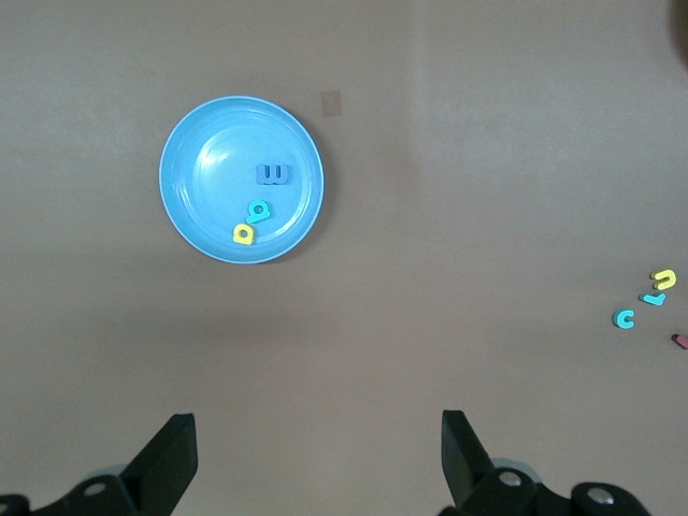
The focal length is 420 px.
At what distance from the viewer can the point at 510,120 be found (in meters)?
0.500

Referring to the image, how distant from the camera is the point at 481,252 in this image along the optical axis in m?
0.529

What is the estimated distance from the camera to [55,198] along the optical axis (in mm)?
528

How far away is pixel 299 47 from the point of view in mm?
491

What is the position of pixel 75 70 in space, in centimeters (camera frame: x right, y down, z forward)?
(-32.9, -23.3, 50.1)

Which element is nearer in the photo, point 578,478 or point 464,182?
point 464,182

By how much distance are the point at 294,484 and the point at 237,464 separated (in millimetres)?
86

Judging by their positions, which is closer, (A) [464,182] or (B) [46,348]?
(A) [464,182]

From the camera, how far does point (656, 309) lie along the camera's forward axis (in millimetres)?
537

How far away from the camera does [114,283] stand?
0.547 meters

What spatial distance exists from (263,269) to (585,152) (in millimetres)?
425

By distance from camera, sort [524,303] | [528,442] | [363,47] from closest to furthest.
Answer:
1. [363,47]
2. [524,303]
3. [528,442]

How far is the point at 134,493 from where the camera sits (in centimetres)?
11.0

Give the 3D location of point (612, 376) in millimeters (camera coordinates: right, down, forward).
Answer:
(356, 153, 555)

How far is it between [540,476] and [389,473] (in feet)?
0.697

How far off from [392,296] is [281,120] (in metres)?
0.257

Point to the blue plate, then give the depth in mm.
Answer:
[210, 204], 522 mm

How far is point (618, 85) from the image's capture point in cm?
49.0
